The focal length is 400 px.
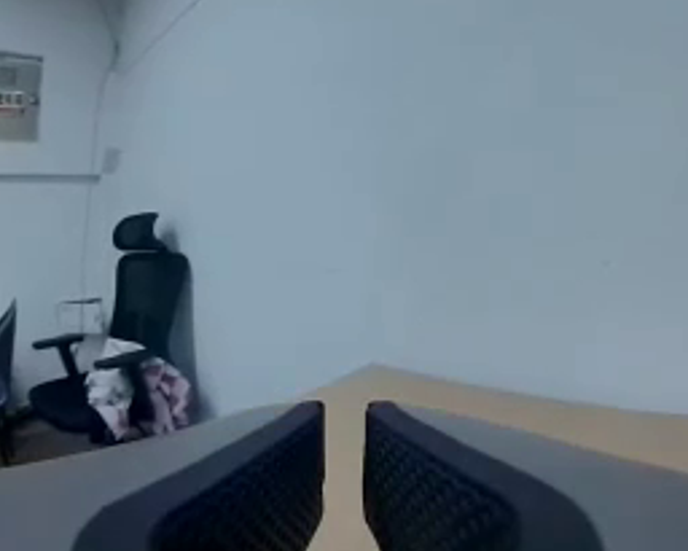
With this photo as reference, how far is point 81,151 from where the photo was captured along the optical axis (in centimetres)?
211.8

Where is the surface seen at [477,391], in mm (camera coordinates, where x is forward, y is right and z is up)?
(774, 258, -232)

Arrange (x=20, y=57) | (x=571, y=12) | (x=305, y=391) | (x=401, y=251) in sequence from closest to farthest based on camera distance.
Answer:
(x=571, y=12) < (x=401, y=251) < (x=305, y=391) < (x=20, y=57)

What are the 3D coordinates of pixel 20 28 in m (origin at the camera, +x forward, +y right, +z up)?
(1.695, -1.926, 1.352)

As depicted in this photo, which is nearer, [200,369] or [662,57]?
[662,57]

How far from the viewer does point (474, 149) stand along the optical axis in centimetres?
75.1

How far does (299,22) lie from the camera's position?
40.86 inches

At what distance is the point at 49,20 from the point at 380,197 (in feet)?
8.04

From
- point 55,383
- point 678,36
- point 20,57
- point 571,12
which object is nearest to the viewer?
point 678,36

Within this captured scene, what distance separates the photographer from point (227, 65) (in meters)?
1.32

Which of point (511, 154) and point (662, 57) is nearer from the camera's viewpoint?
point (662, 57)

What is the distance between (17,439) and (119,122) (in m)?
1.84

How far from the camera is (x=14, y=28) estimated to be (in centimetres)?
167.2

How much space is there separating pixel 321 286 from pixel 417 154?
45.5 centimetres

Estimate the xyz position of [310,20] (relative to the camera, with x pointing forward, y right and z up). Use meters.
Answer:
(1.010, -0.102, 0.732)

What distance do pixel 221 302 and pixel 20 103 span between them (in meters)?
1.77

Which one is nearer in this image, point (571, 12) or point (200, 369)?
point (571, 12)

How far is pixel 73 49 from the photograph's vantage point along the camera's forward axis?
1.96m

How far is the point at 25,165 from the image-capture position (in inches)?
74.45

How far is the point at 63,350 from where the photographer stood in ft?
5.24

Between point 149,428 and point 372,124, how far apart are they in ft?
4.60

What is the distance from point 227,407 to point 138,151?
1.37m

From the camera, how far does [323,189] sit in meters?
1.05
